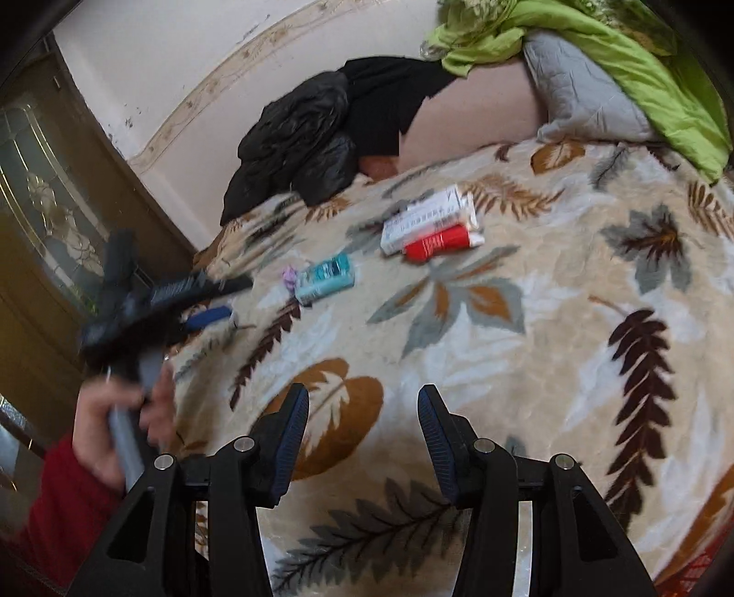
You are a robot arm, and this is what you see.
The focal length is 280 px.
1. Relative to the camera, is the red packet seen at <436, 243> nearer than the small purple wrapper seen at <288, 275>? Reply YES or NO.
YES
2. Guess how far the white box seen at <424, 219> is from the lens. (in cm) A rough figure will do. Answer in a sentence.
The camera sees the white box seen at <424, 219> at a depth of 29 cm.
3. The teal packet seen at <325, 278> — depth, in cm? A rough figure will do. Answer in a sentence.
Relative to the camera, the teal packet seen at <325, 278> sits at a depth of 33 cm.
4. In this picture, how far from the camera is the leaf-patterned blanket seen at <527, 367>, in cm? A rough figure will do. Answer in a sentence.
The leaf-patterned blanket seen at <527, 367> has a depth from the camera of 17 cm.
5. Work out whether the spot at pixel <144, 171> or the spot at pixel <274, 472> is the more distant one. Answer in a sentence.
Of the pair the spot at pixel <144, 171> and the spot at pixel <274, 472>, the one farther out is the spot at pixel <144, 171>.
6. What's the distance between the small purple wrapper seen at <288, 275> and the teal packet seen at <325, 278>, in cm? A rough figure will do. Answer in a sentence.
A string stretched from the small purple wrapper seen at <288, 275> to the teal packet seen at <325, 278> would measure 6 cm.
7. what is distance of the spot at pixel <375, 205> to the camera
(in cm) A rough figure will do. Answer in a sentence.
From the lens, the spot at pixel <375, 205> is about 46 cm away.
